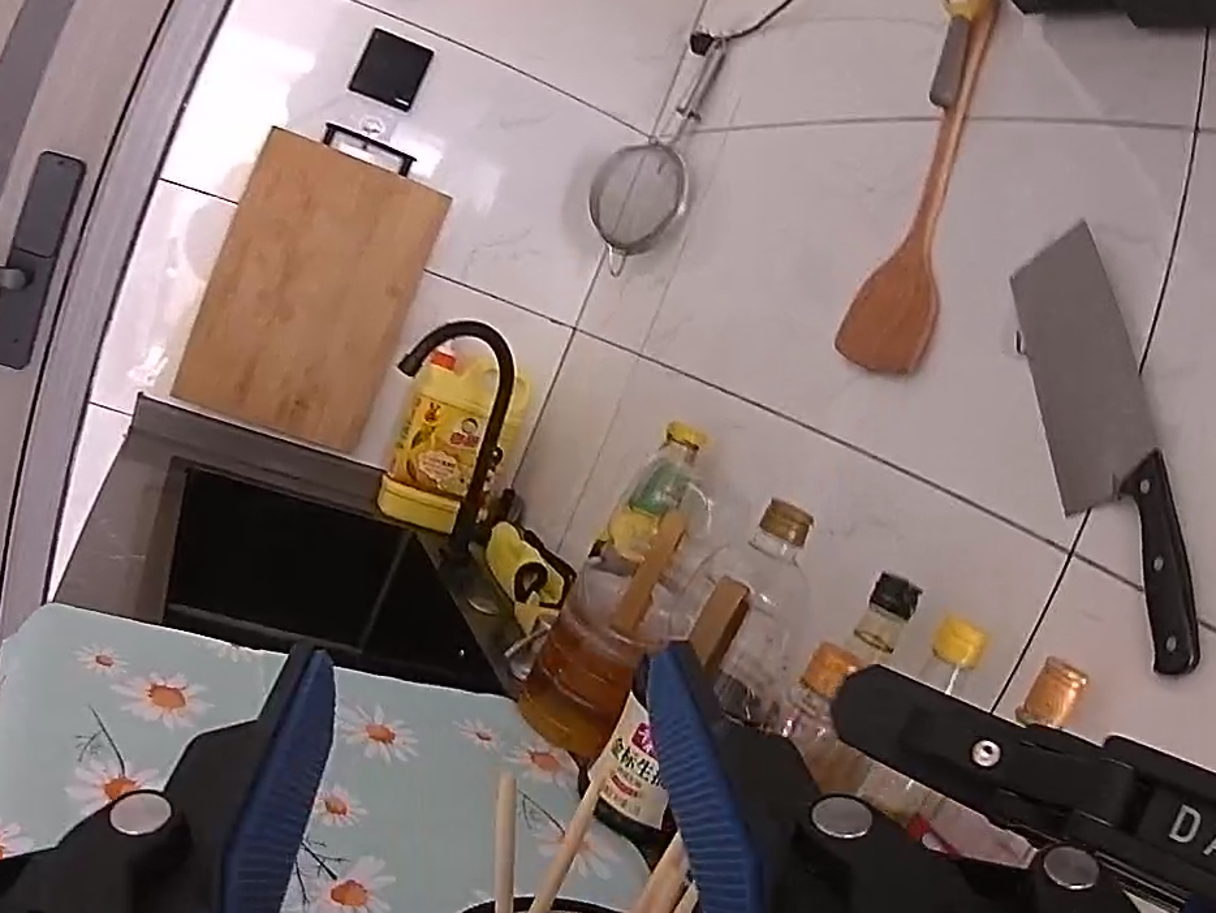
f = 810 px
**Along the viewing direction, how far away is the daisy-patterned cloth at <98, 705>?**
About 43.9 cm from the camera.

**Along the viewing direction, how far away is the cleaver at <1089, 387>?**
About 40.0 cm from the camera.

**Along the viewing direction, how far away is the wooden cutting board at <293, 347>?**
About 99.1 cm from the camera.

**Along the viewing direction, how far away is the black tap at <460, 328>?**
About 87.1 cm from the camera.

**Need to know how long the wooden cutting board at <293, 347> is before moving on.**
36.0 cm or so.

